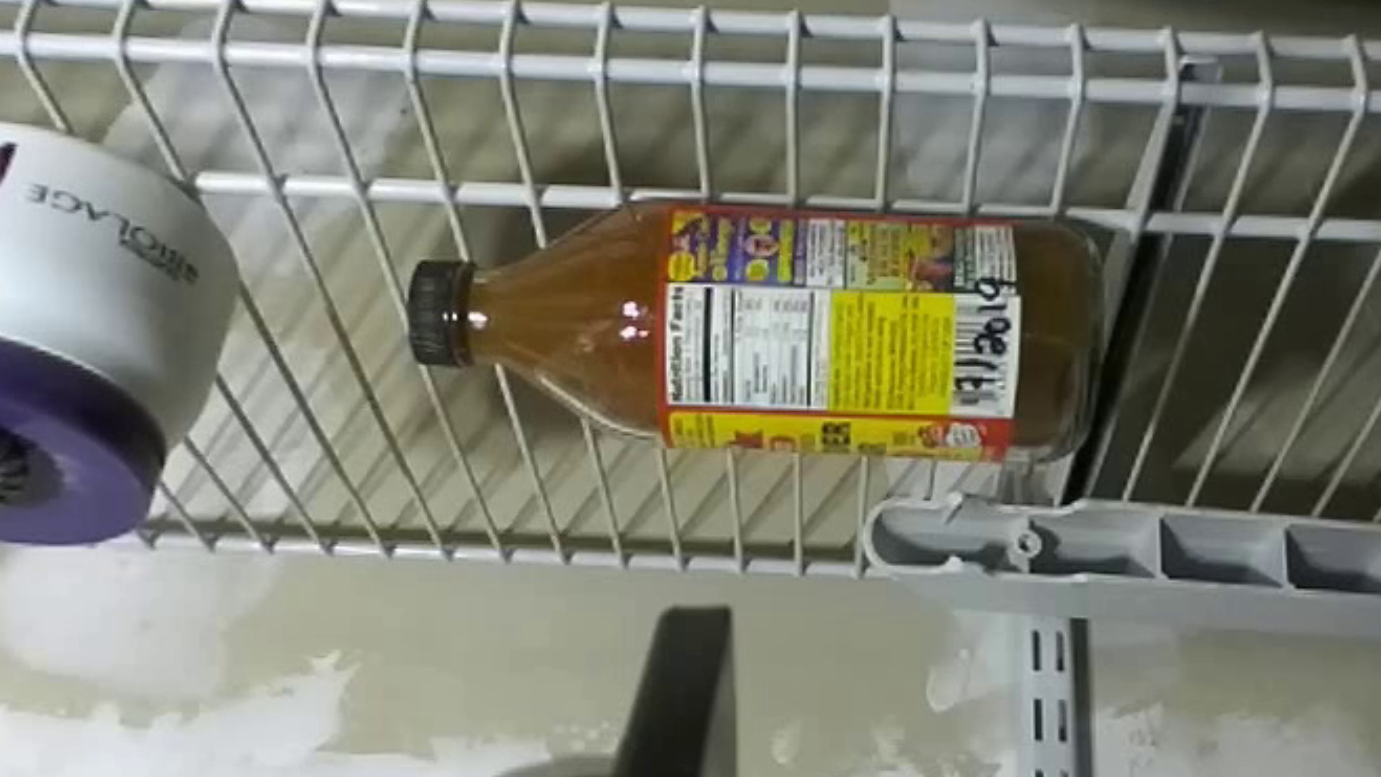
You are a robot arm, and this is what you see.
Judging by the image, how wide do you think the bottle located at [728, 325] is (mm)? roughly 65 mm
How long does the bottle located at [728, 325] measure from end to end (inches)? roughly 7.4 in
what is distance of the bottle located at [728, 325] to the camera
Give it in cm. roughly 40.9 cm
